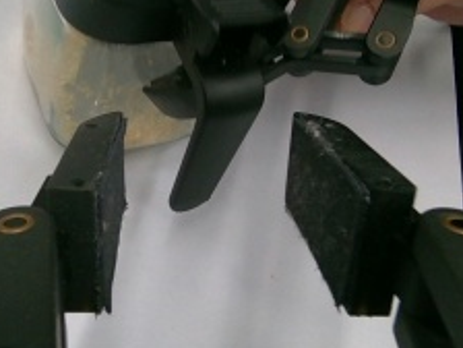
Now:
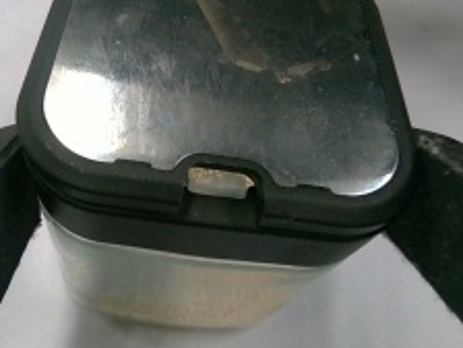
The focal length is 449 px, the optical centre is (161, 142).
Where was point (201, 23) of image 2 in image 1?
out of view
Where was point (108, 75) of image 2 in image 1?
out of view
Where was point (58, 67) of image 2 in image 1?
out of view
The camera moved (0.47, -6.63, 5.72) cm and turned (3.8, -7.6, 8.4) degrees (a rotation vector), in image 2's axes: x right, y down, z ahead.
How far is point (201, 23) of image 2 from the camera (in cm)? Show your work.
Same point in image 1: out of view, so can't triangulate
Estimated depth ≈ 8.5 cm
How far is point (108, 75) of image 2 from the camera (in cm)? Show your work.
Same point in image 1: out of view, so can't triangulate
Estimated depth ≈ 7.6 cm
